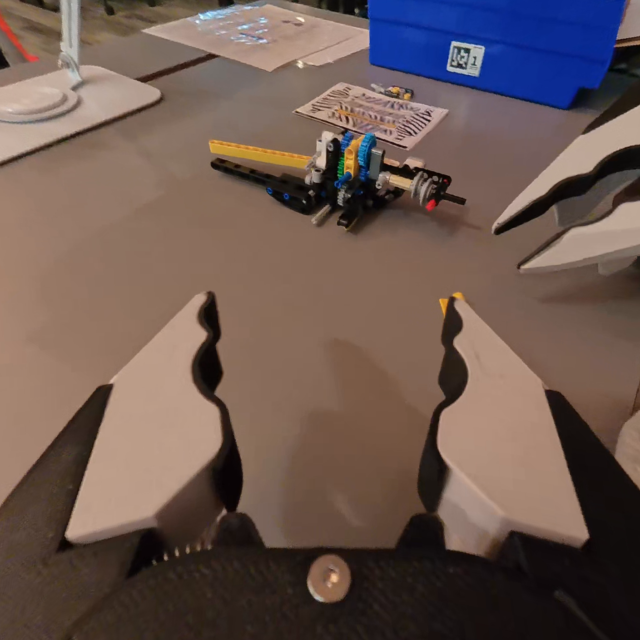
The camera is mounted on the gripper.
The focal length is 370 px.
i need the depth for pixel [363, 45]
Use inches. Depth: 22.1in.
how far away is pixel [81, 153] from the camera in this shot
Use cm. I'd say 36.6cm.
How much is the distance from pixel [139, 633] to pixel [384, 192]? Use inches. About 12.4in, straight-line.
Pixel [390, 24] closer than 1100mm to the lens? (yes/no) yes
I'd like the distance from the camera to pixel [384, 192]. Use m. Estimated at 0.313m.
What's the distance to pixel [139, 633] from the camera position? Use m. Depth: 0.045m.
